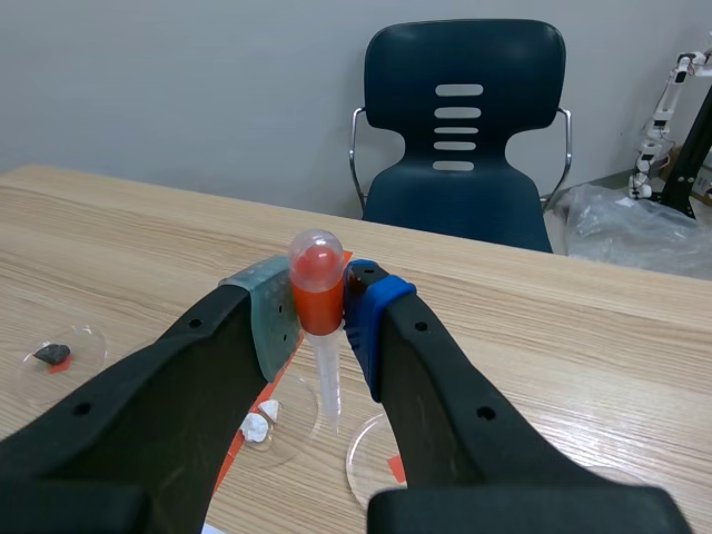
**How far does the camera sit from the spot at <299, 138>? Answer in inches. Digits only.**
46.0

**Tell me which of the spot at <256, 51> and the spot at <160, 266> is more distant from the lens.**
spot at <256, 51>

**Give me the range from the camera to the spot at <187, 386>. Answer in inches. Digits only.**
3.0

**The spot at <152, 398>: more than 6 inches from the lens or not?**
No.

**The spot at <152, 398> is how far from the spot at <256, 51>? Answer in inches. Digits only.**
42.5

